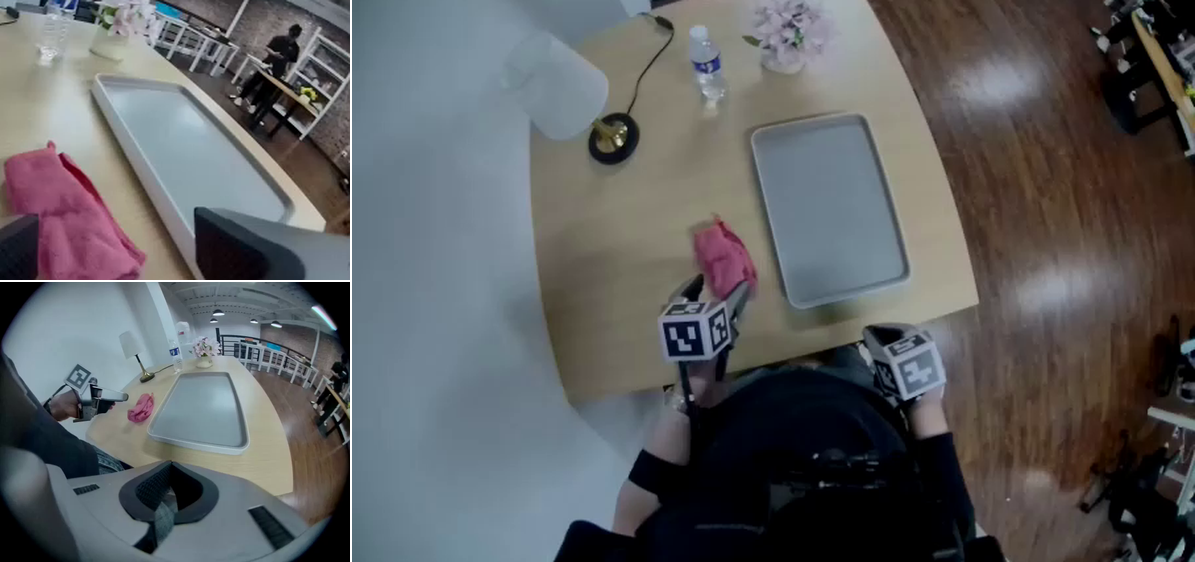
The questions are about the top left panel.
the cloth at pixel (75, 235) vs the surface at (210, 63) farther = surface at (210, 63)
the surface at (7, 42) vs the surface at (167, 210) farther = surface at (7, 42)
the surface at (234, 69) vs the surface at (171, 185) farther = surface at (234, 69)
the surface at (58, 89) vs the surface at (281, 32) farther = surface at (281, 32)
